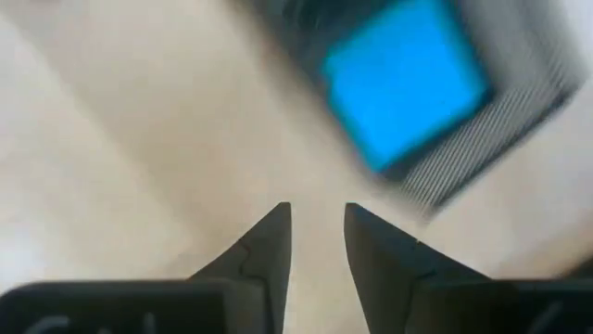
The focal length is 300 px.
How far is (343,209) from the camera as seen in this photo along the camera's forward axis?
200 millimetres

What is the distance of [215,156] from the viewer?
0.585 feet

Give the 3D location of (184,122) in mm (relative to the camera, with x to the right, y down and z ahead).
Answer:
(-63, -25, 171)

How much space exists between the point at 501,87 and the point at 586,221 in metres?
0.145

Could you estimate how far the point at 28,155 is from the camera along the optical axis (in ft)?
0.532

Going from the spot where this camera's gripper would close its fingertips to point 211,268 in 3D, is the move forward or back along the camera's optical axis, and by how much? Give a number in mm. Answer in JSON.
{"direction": "back", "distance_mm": 49}

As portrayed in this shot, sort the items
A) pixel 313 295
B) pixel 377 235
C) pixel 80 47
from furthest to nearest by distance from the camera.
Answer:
pixel 313 295 → pixel 80 47 → pixel 377 235

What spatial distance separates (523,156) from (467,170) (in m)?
0.056

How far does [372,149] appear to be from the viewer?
185mm

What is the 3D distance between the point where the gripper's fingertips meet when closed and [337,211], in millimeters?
94

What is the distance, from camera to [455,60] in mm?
176

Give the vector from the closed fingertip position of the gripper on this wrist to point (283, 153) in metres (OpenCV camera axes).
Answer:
(-0.017, -0.026, 0.075)

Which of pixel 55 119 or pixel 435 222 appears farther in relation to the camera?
pixel 435 222

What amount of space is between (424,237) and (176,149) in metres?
0.179

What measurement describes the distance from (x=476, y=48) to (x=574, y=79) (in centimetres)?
8.5

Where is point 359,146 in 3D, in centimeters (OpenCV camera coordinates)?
(4.1, -1.3, 18.9)

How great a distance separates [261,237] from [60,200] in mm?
161

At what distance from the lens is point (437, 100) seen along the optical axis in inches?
7.00

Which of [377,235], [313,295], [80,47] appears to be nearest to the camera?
[377,235]

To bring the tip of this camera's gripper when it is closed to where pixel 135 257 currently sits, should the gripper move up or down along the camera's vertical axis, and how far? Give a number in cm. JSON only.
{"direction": "down", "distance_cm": 3.8}

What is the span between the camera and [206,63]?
0.539ft

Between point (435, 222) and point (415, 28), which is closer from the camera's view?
point (415, 28)

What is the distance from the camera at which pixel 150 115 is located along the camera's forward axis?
16.7 cm

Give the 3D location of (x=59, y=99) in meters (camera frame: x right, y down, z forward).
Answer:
(-0.125, -0.035, 0.158)

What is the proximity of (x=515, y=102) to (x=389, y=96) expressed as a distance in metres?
0.090

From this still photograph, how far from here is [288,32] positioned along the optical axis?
158 millimetres

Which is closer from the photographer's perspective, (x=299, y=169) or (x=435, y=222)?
(x=299, y=169)
